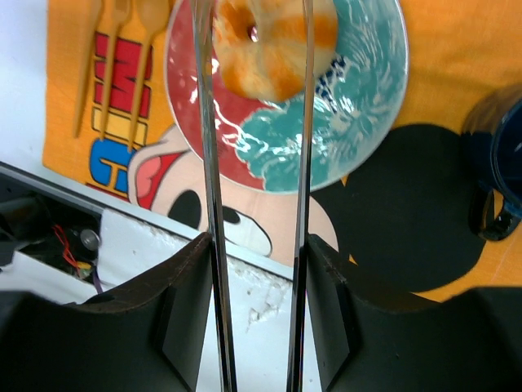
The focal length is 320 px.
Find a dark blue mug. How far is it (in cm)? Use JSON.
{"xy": [492, 130], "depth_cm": 20.4}
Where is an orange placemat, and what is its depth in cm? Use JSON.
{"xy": [465, 42], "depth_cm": 25.1}
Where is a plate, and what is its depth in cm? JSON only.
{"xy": [360, 93], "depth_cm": 27.4}
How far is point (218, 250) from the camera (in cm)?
14.5
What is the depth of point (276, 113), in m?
0.30
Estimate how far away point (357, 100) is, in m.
0.28
